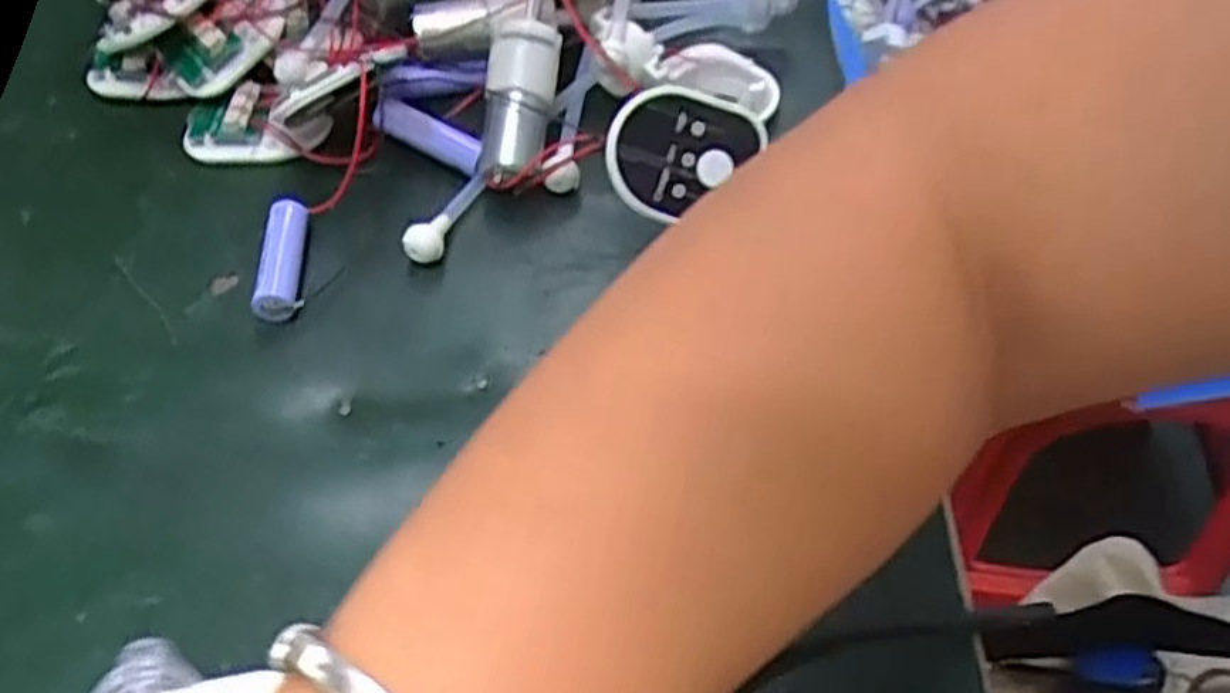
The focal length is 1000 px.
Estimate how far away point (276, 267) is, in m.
0.352
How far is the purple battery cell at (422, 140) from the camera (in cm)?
39.3
